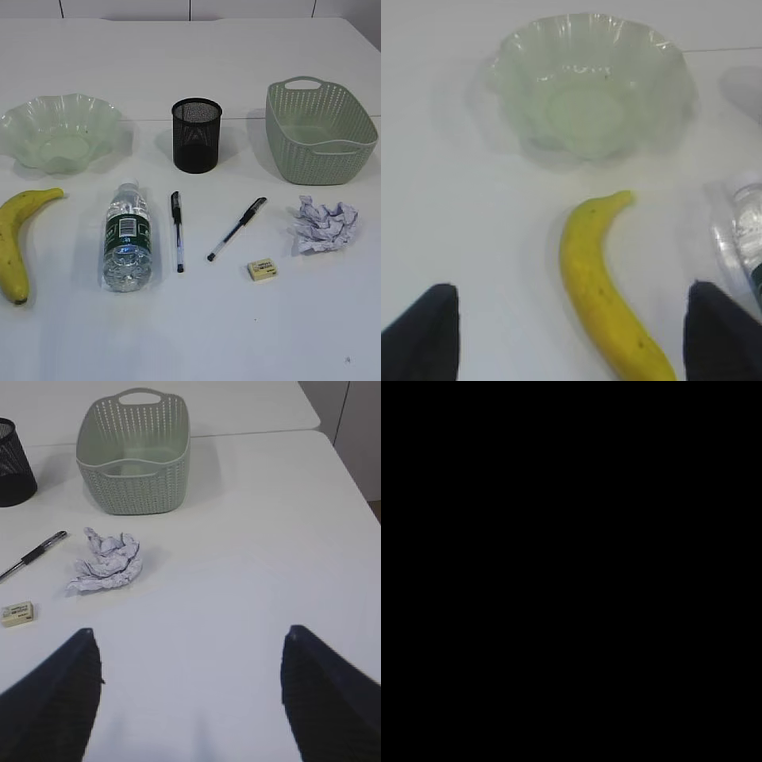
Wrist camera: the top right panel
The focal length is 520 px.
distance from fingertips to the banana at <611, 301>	289 millimetres
